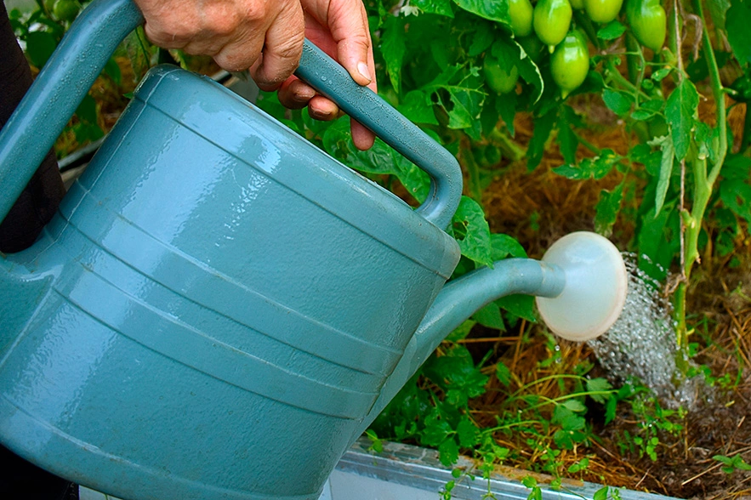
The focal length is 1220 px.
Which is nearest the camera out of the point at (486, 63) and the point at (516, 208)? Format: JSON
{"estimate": "point at (486, 63)"}
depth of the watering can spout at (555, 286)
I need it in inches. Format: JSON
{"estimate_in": 39.6}
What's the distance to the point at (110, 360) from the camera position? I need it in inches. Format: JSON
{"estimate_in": 27.1}
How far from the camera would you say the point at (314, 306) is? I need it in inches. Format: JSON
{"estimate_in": 28.1}
